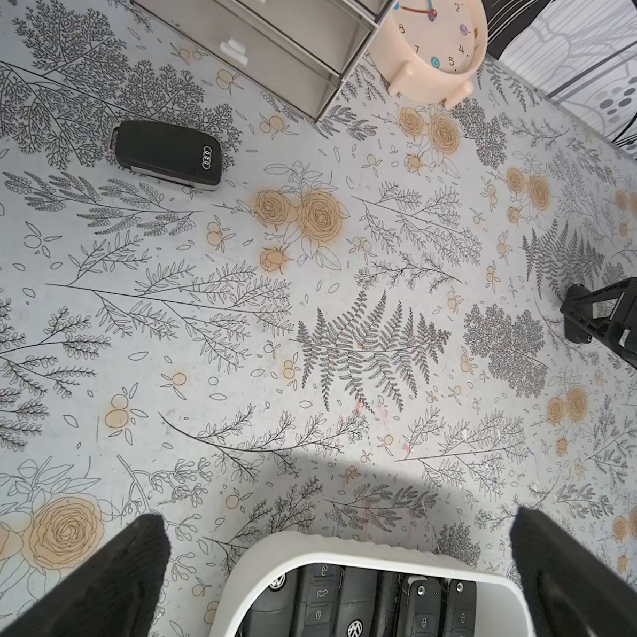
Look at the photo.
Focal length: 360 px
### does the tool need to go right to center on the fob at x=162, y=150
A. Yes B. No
B.

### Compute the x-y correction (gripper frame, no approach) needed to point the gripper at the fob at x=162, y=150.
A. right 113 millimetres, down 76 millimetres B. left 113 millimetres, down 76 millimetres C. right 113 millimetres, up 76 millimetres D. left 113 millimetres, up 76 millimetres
D.

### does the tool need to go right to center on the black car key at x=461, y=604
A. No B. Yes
B.

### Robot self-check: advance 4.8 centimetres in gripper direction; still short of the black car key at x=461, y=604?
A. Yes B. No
A.

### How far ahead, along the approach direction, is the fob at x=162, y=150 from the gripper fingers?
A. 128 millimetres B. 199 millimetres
B.

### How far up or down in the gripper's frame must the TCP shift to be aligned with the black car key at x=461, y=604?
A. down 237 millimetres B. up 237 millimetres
A.

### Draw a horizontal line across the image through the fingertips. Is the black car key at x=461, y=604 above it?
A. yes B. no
B.

